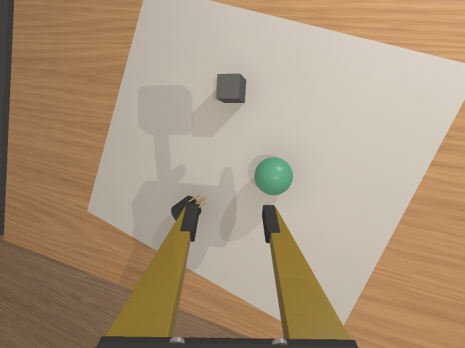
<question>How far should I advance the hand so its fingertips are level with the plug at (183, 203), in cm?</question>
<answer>About 12.0 cm.</answer>
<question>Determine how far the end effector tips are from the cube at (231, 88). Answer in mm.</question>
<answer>About 169 mm.</answer>
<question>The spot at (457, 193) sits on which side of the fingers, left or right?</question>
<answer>Right.</answer>
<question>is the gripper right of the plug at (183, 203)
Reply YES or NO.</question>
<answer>YES.</answer>
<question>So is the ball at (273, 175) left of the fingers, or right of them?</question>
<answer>Right.</answer>
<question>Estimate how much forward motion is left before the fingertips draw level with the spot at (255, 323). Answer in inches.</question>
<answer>About 1.7 in.</answer>
